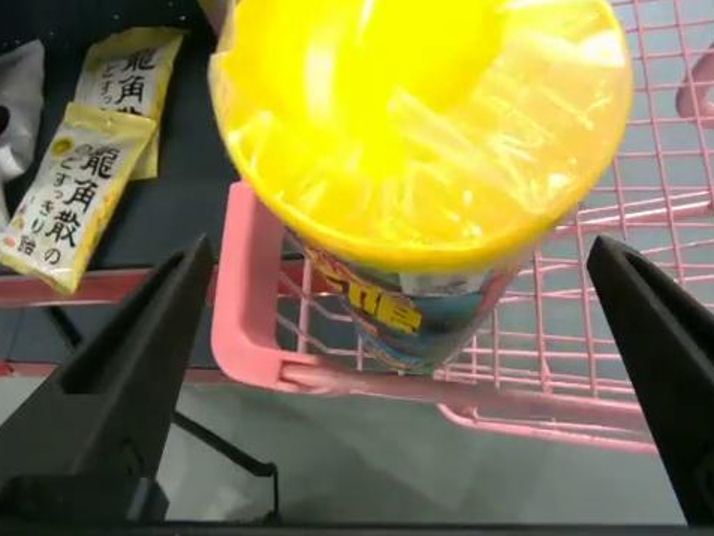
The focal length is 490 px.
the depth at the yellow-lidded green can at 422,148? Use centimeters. 7.2 centimeters
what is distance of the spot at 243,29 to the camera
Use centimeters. 7.8 centimeters
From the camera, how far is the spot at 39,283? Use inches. 20.2 inches
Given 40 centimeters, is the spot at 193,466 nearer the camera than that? No
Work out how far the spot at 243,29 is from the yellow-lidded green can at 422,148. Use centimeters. 3.5 centimeters
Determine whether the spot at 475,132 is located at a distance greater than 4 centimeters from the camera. Yes
